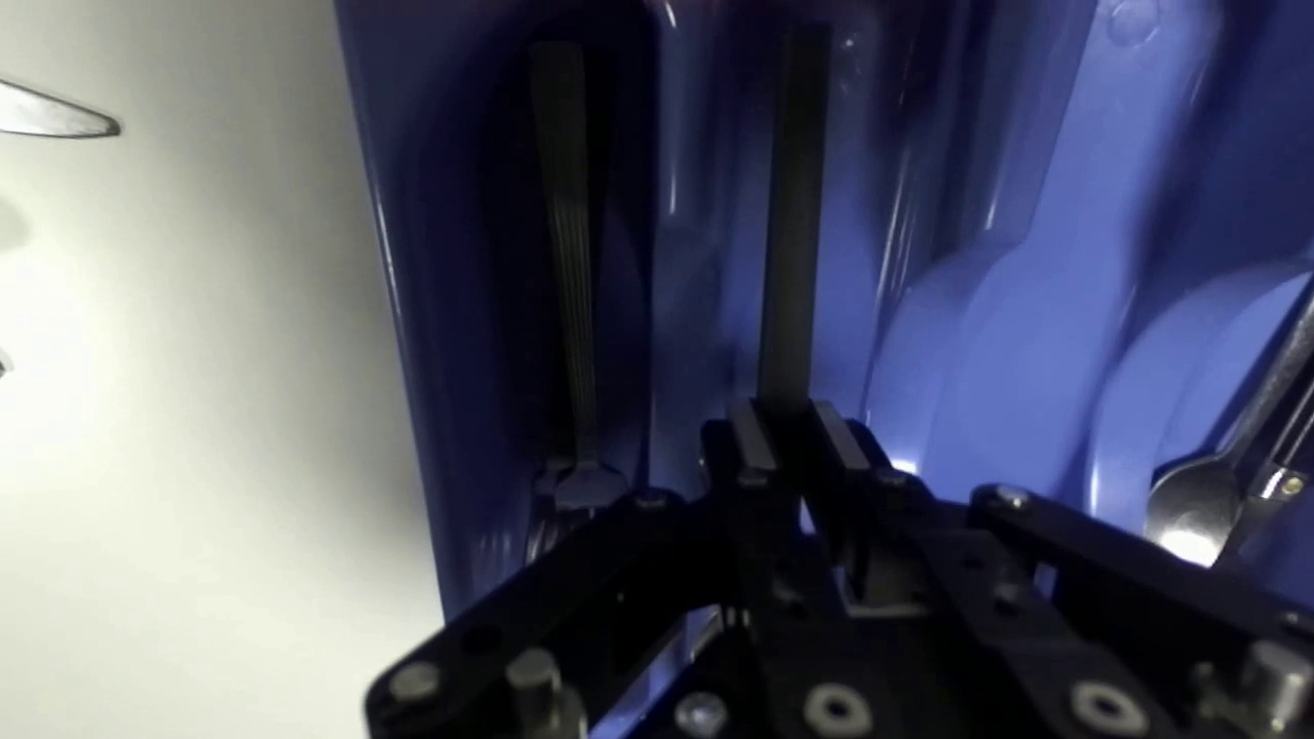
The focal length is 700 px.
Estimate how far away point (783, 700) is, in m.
0.071
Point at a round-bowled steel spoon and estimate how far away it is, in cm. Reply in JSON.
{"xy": [1198, 497], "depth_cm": 23.0}
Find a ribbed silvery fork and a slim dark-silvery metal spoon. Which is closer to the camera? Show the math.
Ribbed silvery fork: at (572, 277), depth ≈ 20.6 cm
Slim dark-silvery metal spoon: at (799, 222), depth ≈ 15.3 cm
Depths: 15.3 < 20.6
Answer: slim dark-silvery metal spoon
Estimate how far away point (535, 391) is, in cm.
23.1
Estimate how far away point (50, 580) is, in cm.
31.2
